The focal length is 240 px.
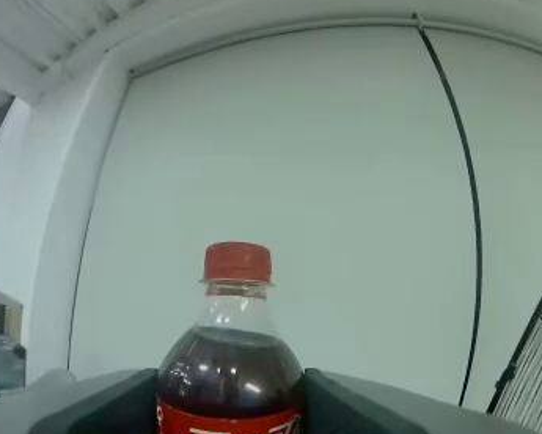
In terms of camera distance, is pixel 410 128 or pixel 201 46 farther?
pixel 201 46

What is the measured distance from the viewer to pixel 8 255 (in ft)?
2.82

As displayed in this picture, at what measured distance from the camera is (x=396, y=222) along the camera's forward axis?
28.97 inches

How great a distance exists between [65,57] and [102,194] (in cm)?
139.3

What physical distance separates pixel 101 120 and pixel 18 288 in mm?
1052

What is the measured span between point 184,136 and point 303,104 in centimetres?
54.4

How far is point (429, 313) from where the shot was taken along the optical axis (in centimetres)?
62.8

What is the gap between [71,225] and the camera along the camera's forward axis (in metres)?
0.95

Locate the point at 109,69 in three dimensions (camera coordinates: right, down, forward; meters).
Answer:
(-0.961, -0.969, 1.181)

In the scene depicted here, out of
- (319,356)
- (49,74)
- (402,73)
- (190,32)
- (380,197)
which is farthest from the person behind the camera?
(49,74)

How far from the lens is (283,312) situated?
71.7cm

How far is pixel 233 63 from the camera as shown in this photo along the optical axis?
1136 mm

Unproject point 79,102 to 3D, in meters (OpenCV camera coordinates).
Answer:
(-1.085, -0.722, 1.077)

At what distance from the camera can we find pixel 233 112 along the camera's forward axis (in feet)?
3.34

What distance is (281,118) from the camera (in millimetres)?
950

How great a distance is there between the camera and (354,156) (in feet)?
2.74

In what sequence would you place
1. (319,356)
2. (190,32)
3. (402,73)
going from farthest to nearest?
(190,32), (402,73), (319,356)

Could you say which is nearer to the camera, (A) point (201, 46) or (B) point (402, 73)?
(B) point (402, 73)

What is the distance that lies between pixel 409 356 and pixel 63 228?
152.7cm

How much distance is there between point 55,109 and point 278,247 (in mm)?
1776

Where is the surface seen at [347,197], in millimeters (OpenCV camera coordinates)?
(256, -68, 794)

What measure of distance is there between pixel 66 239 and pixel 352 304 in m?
1.30

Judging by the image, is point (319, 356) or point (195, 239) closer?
point (319, 356)
